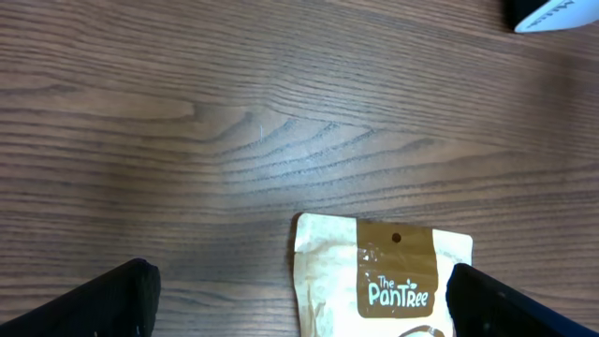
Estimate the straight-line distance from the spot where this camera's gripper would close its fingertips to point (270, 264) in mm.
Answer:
132

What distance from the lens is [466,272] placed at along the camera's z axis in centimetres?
8.7

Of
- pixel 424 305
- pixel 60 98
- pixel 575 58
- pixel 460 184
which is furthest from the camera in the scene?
pixel 575 58

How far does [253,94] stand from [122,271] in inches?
6.22

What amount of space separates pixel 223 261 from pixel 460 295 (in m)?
0.16

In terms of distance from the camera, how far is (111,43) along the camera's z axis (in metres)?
0.20

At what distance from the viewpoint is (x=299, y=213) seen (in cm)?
22.4

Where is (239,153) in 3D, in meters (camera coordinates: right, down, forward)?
(-0.043, -0.011, 0.215)

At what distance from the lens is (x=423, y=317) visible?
0.728 feet

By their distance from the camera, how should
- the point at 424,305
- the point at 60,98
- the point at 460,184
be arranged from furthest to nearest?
1. the point at 460,184
2. the point at 424,305
3. the point at 60,98

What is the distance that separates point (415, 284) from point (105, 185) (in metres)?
0.22

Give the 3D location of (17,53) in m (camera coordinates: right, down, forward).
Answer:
(-0.174, -0.071, 0.186)

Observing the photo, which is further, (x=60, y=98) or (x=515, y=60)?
(x=515, y=60)

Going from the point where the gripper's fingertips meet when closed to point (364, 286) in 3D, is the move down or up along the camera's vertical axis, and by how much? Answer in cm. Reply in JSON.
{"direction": "down", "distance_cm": 4.7}

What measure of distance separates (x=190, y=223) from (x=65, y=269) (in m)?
0.08

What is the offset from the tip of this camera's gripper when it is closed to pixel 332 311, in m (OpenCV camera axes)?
(0.022, 0.061, 0.106)

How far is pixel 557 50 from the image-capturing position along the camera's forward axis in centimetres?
27.2

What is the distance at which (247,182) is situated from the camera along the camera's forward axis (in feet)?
0.71

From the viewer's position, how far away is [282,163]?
0.22 meters

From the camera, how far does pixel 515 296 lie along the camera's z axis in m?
0.07

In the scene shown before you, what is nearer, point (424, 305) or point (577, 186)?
point (424, 305)

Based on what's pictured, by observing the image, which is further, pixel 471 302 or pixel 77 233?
pixel 77 233

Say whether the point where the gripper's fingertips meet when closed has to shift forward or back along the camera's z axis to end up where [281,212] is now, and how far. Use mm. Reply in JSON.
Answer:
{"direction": "forward", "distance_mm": 126}

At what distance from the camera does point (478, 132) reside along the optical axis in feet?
0.84

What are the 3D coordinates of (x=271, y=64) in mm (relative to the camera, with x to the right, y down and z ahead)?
(-21, -76, 219)

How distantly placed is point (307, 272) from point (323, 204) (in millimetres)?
50

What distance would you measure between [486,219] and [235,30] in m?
0.25
